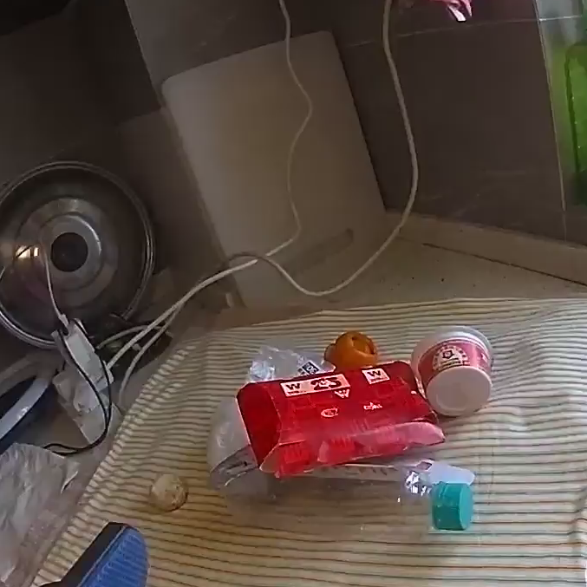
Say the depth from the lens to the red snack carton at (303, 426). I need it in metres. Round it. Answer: That's 0.38 m.
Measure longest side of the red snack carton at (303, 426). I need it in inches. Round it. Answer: Approximately 6 in.
